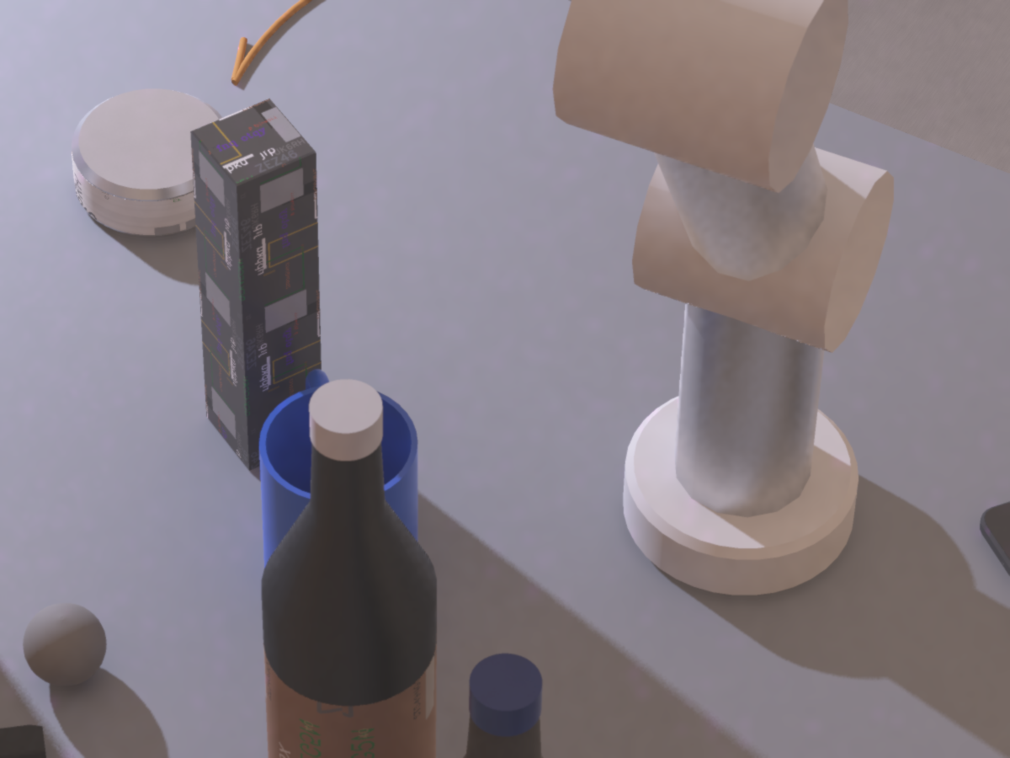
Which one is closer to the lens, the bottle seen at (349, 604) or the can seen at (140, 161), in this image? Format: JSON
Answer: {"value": "bottle"}
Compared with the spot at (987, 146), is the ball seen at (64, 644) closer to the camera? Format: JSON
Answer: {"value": true}
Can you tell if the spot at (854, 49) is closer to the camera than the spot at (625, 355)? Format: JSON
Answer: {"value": false}
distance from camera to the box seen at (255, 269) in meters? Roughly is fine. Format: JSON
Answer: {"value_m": 1.9}
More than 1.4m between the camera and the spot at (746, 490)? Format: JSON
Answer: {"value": true}
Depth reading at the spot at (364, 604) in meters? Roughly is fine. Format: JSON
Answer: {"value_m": 1.7}
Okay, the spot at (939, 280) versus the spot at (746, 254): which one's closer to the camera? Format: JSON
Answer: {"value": "spot at (746, 254)"}
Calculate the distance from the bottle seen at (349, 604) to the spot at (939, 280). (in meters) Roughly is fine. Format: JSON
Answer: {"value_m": 0.5}
